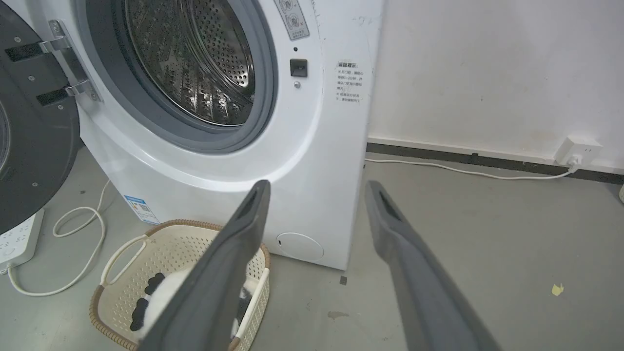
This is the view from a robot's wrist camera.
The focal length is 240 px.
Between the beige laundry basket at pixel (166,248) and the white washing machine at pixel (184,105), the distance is 34 centimetres.
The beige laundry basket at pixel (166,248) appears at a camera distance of 56 centimetres.
